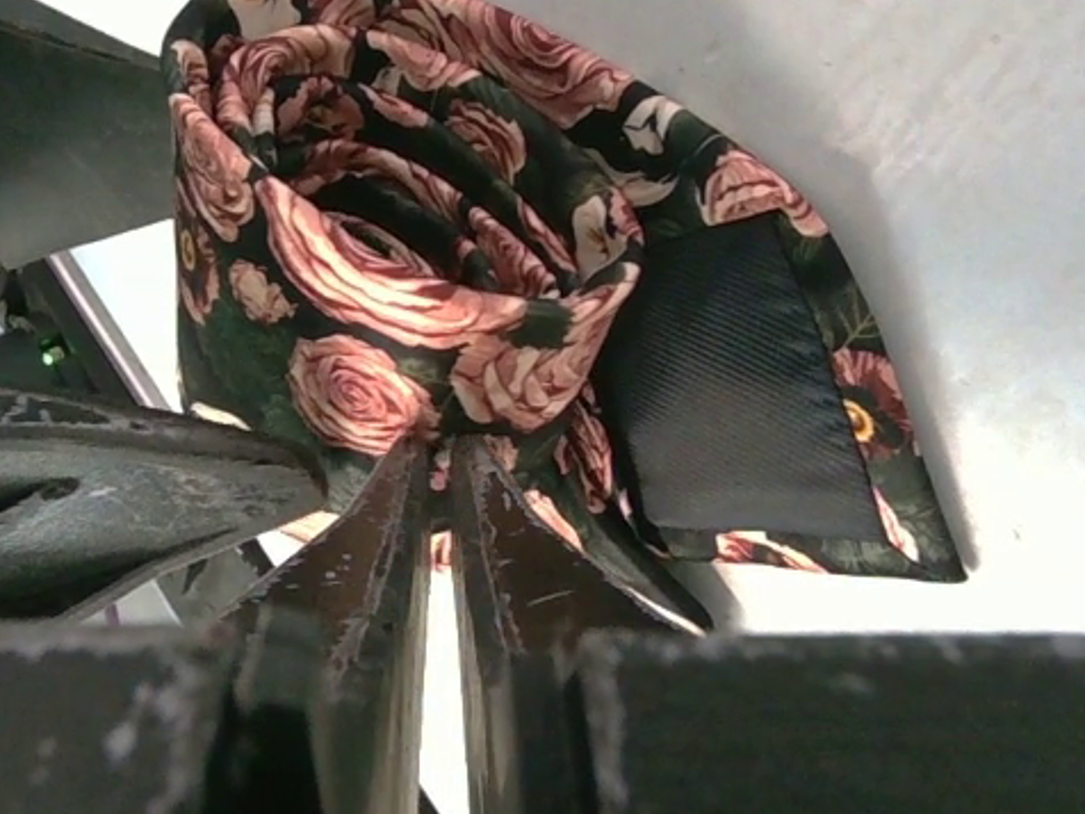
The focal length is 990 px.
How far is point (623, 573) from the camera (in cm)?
8.9
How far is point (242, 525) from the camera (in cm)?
14.8
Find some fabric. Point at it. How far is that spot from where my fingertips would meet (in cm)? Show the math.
Where the fingertips would meet: pixel (436, 452), depth ≈ 14.9 cm
Fabric: pixel (443, 178), depth ≈ 15.4 cm
Ahead = object depth - fingertip depth = 15.4 - 14.9 = 0.5 cm
Right of the fingertips ≈ 0.1 cm
Down from the fingertips ≈ -4.2 cm
Total distance = sqrt(ahead^2 + right^2 + down^2) = sqrt(0.5^2 + 0.1^2 + (-4.2)^2) = 4.2 cm
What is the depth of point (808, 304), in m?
0.132
